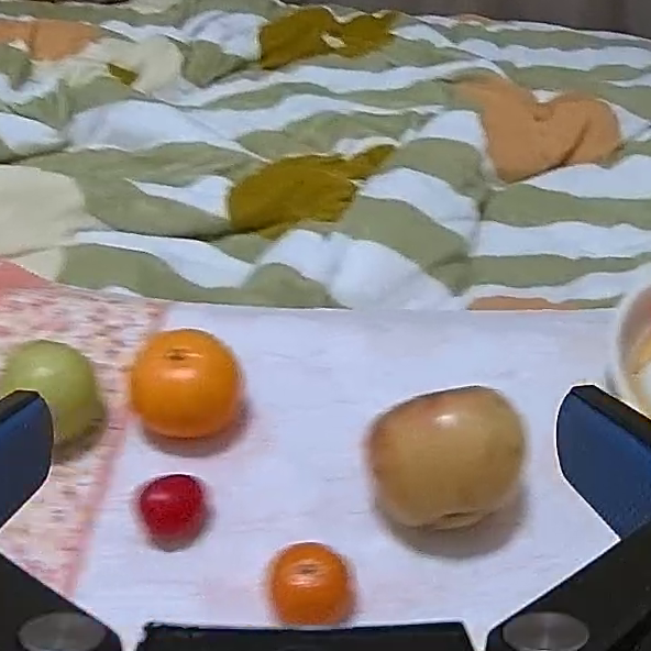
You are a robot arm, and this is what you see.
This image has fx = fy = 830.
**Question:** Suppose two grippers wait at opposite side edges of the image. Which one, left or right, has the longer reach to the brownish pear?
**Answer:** left

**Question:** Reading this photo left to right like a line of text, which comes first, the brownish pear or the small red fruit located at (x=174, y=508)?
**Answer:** the small red fruit

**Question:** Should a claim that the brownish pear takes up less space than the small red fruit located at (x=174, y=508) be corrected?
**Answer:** yes

